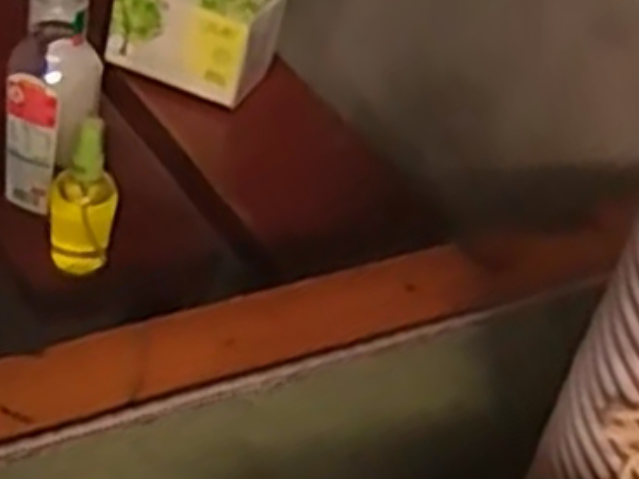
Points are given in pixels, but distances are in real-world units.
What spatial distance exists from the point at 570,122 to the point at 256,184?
283 mm

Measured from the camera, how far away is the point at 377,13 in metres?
1.24

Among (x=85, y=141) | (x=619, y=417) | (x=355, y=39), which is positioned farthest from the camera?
(x=355, y=39)

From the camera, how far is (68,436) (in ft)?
1.52

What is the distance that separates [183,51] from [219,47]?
3.4 cm

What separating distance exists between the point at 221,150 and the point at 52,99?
25.1cm

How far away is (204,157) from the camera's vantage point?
3.467ft

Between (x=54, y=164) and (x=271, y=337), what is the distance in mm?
369

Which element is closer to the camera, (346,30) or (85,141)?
(85,141)

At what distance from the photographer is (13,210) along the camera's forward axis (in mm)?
885

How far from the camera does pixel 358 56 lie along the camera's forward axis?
1.28m

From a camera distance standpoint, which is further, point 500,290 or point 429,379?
point 500,290

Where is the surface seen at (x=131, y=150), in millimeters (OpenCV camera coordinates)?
(-152, -72, 963)

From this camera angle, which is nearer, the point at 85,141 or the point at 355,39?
the point at 85,141

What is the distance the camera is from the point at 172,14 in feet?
3.34

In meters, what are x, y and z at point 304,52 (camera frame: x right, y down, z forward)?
(-0.018, -0.207, 1.348)

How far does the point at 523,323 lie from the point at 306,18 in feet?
2.74

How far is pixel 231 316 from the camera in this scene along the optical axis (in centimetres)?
54.9

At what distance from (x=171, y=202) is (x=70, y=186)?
165 mm

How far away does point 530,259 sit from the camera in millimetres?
606

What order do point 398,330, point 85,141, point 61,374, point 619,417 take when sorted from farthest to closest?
point 85,141 > point 398,330 > point 61,374 > point 619,417

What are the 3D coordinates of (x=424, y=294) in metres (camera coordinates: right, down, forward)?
(0.047, 0.025, 0.577)

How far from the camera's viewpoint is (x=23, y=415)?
47.6cm
